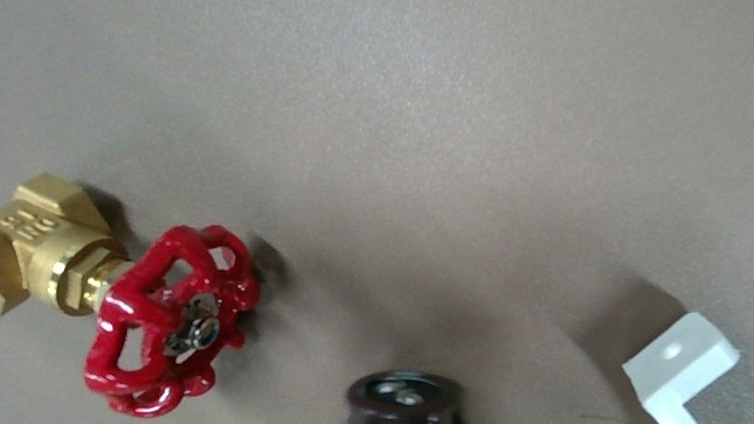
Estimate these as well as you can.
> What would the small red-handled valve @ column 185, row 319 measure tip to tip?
4.6 centimeters
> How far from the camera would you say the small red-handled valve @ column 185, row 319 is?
12.0 centimeters
